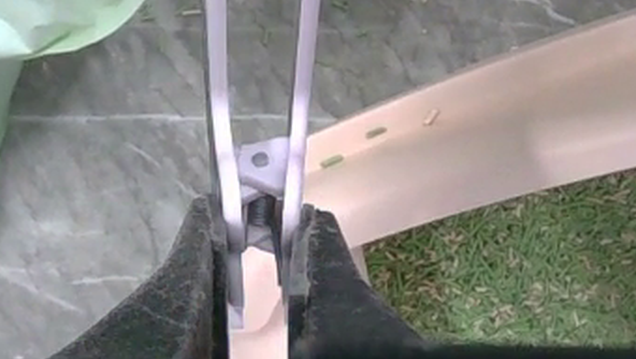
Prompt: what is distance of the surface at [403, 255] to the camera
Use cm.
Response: 36.5 centimetres

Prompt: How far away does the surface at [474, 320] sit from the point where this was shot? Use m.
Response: 0.366 metres

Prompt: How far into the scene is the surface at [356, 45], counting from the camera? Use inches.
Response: 14.2 inches

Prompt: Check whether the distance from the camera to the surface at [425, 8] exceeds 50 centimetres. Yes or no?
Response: no

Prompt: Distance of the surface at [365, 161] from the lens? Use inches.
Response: 10.9 inches

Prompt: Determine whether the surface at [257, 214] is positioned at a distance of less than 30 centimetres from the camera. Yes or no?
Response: yes

